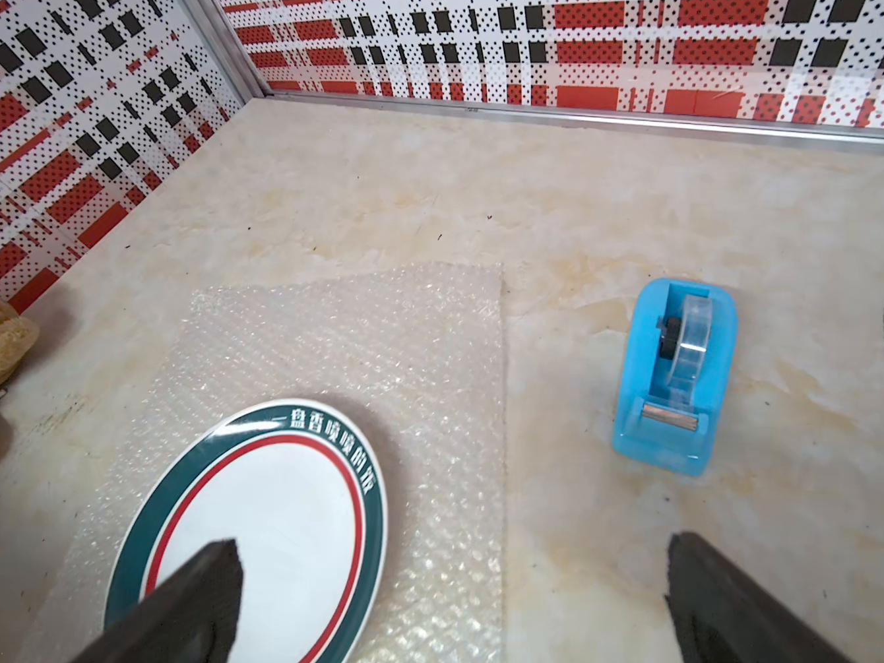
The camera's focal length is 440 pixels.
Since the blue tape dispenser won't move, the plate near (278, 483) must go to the right in the image to meet it.
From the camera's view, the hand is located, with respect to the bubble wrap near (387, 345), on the right.
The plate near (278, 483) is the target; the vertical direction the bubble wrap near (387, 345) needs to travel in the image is down.
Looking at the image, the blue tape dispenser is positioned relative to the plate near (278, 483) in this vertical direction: up.
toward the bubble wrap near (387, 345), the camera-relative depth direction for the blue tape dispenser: farther
